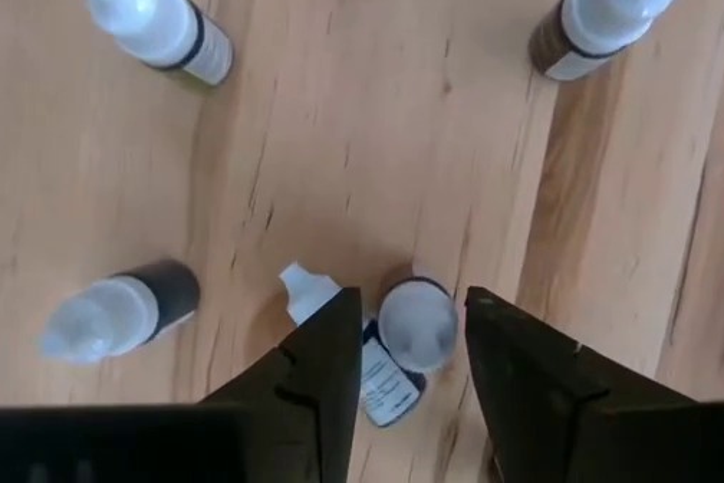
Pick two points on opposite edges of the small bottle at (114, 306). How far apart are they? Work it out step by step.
Actual span ≈ 1.7 cm
Opposite edges: (102, 279), (134, 348)
Span in pixels = sqrt((134 - 102)^2 + (348 - 279)^2) = 76 px
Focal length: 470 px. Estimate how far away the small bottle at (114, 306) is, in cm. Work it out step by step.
Distance from the camera = focal length * actual span / span in pixels = 470 * 1.7 / 76 = 10.5 cm
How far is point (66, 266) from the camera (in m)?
0.137
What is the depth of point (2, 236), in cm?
13.7
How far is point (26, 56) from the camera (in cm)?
13.3
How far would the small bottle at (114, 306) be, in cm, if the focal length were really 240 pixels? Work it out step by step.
Distance from the camera = focal length * actual span / span in pixels = 240 * 1.7 / 76 = 5.4 cm
